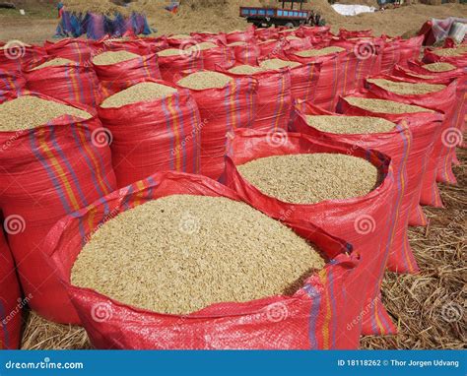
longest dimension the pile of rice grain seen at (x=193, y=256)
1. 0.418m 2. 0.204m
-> 1
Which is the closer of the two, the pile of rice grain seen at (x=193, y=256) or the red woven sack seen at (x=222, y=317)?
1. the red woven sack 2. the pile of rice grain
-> 1
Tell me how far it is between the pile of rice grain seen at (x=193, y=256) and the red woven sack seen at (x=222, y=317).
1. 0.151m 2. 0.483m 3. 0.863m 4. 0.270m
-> 1
